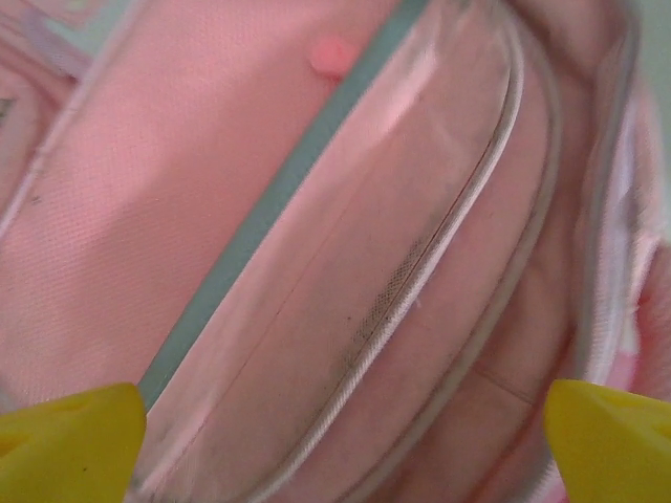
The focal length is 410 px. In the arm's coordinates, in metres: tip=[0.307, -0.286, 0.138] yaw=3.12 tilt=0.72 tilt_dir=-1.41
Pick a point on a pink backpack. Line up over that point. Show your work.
Pink backpack: at (341, 224)
Going straight down, the gripper lands at: (366, 383)
Gap right in the image ≈ -0.006 m
Gap up in the image ≈ 0.054 m
Image right, in the arm's axes = (cos(yaw), sin(yaw)) = (cos(3.12), sin(3.12)) = (-1.000, 0.022)
Image up, in the arm's axes = (-sin(yaw), cos(yaw)) = (-0.022, -1.000)
Move = gap right × image right + gap up × image up = -0.006 × (-1.000, 0.022) + 0.054 × (-0.022, -1.000) = (0.005, -0.054) m
Goal = tip + move = (0.307, -0.286) + (0.005, -0.054) = (0.312, -0.340) m
Length of the move = √(0.005² + (-0.054)²) = 0.054 m
Lined up before moving (within 0.02 m)? 0.054 ≥ 0.02, so no
